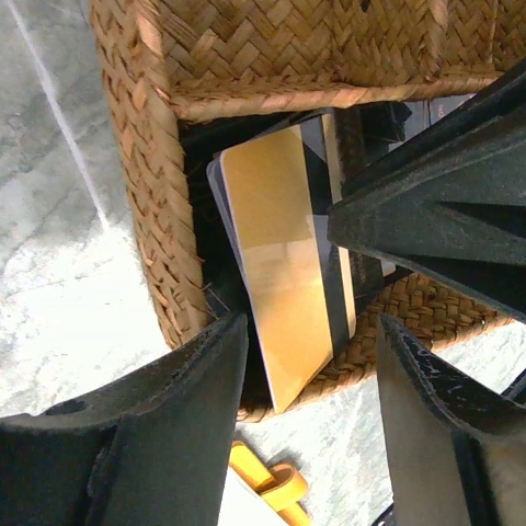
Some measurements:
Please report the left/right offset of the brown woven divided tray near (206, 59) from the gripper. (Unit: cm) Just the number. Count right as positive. -3.7
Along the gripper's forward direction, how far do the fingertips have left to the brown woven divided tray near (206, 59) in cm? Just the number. 7.7
